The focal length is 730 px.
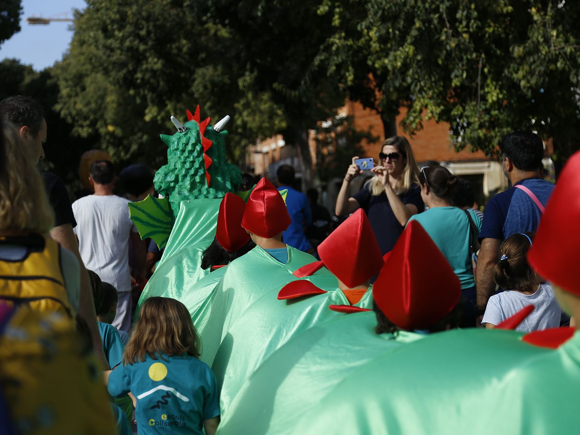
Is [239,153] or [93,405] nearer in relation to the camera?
[93,405]

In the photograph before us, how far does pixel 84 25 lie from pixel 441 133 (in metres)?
15.6

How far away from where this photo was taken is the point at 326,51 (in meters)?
12.1

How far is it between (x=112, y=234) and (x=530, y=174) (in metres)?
3.13

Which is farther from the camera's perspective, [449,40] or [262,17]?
[262,17]

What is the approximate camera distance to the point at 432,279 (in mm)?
2037

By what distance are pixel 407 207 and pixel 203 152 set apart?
1.63m

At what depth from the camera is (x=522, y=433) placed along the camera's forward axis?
1.47 m

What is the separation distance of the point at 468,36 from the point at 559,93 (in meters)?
1.50

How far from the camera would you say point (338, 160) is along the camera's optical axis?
25.4 metres

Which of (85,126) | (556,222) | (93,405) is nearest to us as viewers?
(93,405)

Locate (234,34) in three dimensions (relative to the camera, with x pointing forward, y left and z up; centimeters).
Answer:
(1573, 120, 397)

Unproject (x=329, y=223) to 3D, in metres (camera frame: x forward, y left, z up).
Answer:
(10.12, -0.55, -0.09)

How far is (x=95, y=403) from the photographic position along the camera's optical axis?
4.40ft

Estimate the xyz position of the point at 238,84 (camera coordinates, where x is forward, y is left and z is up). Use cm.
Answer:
(1741, 123, 318)

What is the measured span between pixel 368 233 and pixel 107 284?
81.6 inches

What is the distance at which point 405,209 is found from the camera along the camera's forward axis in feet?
16.2

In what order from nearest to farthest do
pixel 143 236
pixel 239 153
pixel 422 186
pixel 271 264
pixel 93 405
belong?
pixel 93 405
pixel 271 264
pixel 422 186
pixel 143 236
pixel 239 153

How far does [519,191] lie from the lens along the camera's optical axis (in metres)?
3.97

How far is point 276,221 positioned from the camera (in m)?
3.89

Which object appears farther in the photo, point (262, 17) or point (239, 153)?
point (239, 153)

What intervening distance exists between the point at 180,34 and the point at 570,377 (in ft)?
55.4

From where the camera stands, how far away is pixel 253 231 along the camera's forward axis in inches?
155
